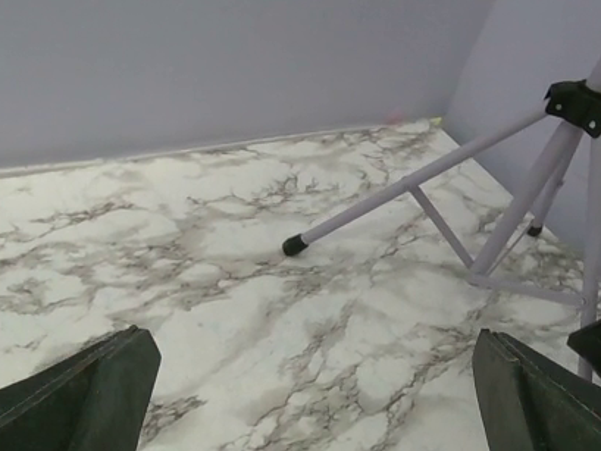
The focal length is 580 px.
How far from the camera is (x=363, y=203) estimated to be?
631 millimetres

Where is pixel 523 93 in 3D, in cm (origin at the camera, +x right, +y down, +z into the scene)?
(32.7, -19.3, 83.7)

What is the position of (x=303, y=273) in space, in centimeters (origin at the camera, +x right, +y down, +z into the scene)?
(0.4, 5.3, 62.2)

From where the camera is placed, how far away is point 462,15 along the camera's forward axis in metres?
0.838

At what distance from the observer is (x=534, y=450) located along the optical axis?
10.3cm

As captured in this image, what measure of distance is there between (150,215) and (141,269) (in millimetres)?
80

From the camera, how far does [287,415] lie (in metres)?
0.490

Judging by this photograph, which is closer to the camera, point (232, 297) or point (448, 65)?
point (232, 297)

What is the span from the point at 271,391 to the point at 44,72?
387 mm

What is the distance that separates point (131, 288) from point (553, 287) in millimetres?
502

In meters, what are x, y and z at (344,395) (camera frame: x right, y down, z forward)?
(0.040, 0.157, 0.517)

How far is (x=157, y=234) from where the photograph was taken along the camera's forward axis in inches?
24.27

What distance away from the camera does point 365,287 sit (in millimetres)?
627

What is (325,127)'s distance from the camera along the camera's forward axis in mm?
850

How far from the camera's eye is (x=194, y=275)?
0.585m

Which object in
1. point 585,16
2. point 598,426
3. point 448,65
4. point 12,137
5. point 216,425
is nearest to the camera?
point 598,426

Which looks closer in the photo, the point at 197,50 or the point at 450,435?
the point at 450,435

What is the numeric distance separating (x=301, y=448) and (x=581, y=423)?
0.418 meters

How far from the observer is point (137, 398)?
139 millimetres

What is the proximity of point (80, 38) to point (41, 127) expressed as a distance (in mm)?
106

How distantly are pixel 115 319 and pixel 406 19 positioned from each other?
0.545 metres

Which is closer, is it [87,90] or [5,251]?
[5,251]

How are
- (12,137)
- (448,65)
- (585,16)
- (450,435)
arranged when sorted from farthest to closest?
(448,65)
(585,16)
(12,137)
(450,435)
